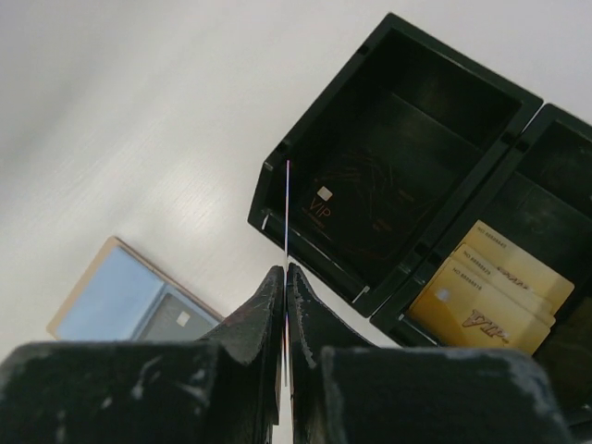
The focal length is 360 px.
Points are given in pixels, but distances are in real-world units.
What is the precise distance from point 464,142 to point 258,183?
0.177 meters

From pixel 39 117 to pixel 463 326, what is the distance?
454 millimetres

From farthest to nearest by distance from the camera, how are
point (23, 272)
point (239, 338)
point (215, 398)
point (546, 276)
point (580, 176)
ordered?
1. point (23, 272)
2. point (546, 276)
3. point (580, 176)
4. point (239, 338)
5. point (215, 398)

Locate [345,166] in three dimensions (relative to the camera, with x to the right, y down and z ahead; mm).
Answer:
(42, -50, 310)

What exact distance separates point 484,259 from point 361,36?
227 millimetres

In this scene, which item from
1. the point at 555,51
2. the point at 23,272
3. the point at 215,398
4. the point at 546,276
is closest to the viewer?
the point at 215,398

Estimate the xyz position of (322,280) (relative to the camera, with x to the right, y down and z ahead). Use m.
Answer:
(0.020, 0.042, 0.275)

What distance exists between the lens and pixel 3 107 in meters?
0.388

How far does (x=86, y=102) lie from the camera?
1.221 ft

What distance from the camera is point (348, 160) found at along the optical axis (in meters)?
0.311

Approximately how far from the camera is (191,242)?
0.326 meters

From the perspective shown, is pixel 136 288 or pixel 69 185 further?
pixel 69 185

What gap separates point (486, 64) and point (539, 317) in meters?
0.215

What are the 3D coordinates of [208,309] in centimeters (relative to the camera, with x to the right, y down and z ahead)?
(-7.5, 7.3, 31.2)

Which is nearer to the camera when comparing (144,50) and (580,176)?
(580,176)

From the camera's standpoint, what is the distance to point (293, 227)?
27.2 cm

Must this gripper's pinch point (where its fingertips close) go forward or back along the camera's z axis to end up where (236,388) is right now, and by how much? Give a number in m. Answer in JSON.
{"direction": "back", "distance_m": 0.111}

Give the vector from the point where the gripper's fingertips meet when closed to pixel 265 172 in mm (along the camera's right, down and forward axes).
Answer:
(-17, -56, 99)

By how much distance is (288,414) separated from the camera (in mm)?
95

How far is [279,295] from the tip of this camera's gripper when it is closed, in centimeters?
4.0

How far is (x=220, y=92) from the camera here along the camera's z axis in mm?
349

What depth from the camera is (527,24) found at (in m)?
0.314

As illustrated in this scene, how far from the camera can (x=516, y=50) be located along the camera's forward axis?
12.25 inches

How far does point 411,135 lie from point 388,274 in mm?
141

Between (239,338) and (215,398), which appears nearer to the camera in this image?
(215,398)

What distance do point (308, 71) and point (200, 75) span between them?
0.108 metres

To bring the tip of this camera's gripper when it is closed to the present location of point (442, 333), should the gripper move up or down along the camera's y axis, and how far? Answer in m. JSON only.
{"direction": "down", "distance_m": 0.062}
